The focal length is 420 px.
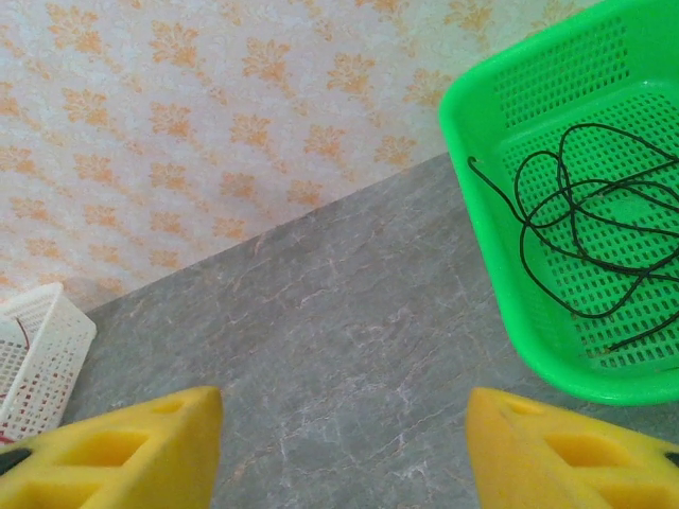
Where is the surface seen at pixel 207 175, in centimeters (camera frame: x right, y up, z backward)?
(-18.7, 10.4, -56.9)

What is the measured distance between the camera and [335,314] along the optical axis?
50.4 centimetres

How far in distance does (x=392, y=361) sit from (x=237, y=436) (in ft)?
0.683

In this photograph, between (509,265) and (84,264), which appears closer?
(509,265)

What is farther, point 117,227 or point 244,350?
point 117,227

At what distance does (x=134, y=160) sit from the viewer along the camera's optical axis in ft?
1.782

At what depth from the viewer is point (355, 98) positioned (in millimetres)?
491

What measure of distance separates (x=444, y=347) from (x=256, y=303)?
28.1 centimetres

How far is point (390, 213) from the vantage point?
54.7 cm

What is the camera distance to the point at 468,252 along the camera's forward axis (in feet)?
1.499

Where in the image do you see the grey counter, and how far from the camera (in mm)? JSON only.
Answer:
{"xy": [340, 308], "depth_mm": 507}

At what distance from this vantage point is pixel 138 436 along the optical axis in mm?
70

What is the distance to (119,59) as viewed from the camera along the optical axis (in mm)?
439

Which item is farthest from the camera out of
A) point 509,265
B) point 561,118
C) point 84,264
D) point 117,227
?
point 84,264

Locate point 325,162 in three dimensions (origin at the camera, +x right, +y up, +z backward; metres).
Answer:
(-0.025, 0.120, -0.562)

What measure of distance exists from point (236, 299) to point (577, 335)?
44.2 centimetres

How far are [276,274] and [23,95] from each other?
362 millimetres

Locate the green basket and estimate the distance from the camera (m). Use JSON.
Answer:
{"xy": [477, 223], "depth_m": 0.352}

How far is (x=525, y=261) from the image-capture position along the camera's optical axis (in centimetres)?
39.0
